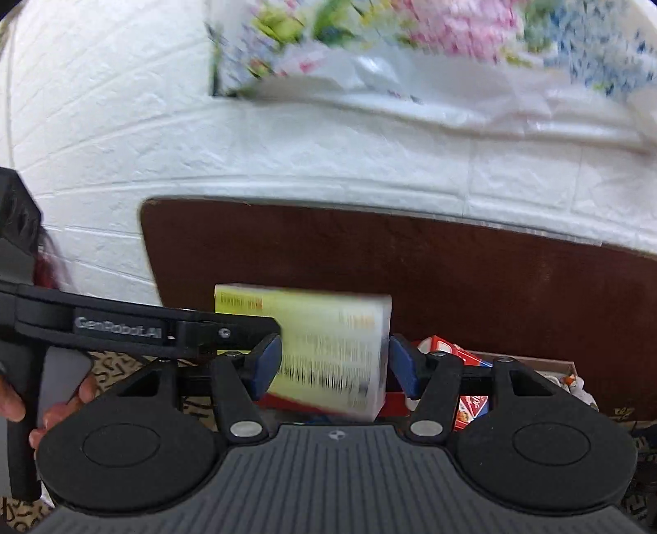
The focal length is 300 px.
Operator: How far would I have to move to get from the flowered plastic sheet at (x=410, y=49) to the white brick wall at (x=287, y=151) in a straight line? Tell me briefly.
Robot: ~5.6 inches
Operator: Given the white brick wall at (x=287, y=151) and the flowered plastic sheet at (x=410, y=49), return the one farther from the camera. Tell me briefly.
Robot: The white brick wall, by depth.
Operator: Order the surface at (x=546, y=132) and the surface at (x=90, y=321) by distance to the camera: which is closest? Tell me briefly.
Robot: The surface at (x=90, y=321) is in front.
Operator: What's the range from the camera to the surface at (x=206, y=210)? Tell me briefly.
Robot: Estimated at 11.7 inches.
Operator: Which one is closer up, the surface at (x=296, y=171) or the surface at (x=448, y=230)? Tell me briefly.
Robot: Should be the surface at (x=448, y=230).
Operator: What's the camera depth reading for the surface at (x=419, y=261)? Tell me briefly.
Robot: Close to 9.9 inches.
Operator: At what distance from the camera does the surface at (x=404, y=302) appear? Tell me briefly.
Robot: Its depth is about 10.8 inches.
